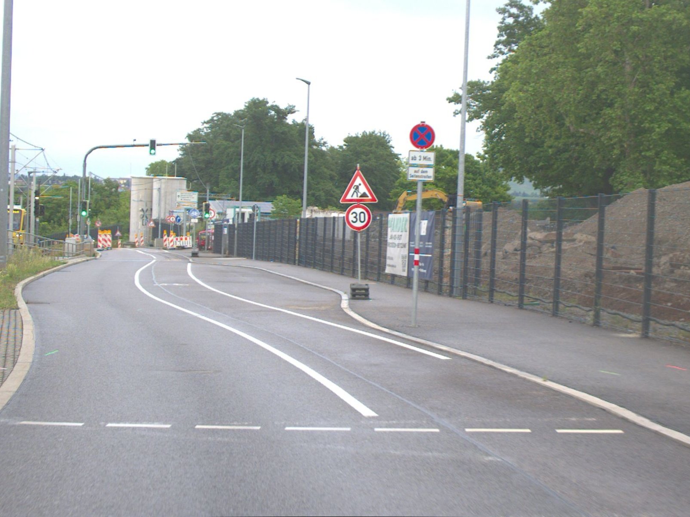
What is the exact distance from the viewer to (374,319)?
980 inches

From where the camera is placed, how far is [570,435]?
11.3m

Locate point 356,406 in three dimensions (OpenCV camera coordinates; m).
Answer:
(0.10, 1.28, 12.86)

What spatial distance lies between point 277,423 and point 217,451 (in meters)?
1.59

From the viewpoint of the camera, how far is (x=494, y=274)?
32.3 metres

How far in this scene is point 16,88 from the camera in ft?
137

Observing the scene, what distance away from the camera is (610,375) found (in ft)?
50.5

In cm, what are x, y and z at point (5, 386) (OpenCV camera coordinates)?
(-321, 121, 1394)

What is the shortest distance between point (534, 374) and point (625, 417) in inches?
128

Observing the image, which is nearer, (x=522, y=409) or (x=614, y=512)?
(x=614, y=512)

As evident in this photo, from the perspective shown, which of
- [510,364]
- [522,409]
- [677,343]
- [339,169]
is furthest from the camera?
[339,169]

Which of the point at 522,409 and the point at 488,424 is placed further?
the point at 522,409

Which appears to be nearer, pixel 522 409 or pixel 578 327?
pixel 522 409

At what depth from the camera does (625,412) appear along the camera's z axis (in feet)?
40.3

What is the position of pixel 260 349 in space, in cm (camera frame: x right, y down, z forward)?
(-108, 116, 1888)

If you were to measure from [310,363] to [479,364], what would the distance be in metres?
1.94

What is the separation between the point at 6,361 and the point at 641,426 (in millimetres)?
7829

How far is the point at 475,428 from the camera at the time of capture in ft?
37.5

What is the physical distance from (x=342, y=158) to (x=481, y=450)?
2264 centimetres

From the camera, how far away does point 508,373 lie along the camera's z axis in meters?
15.9

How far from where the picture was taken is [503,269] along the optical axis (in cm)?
3091

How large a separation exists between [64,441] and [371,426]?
242cm

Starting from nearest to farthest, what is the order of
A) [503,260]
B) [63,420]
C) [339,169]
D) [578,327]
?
1. [63,420]
2. [578,327]
3. [503,260]
4. [339,169]
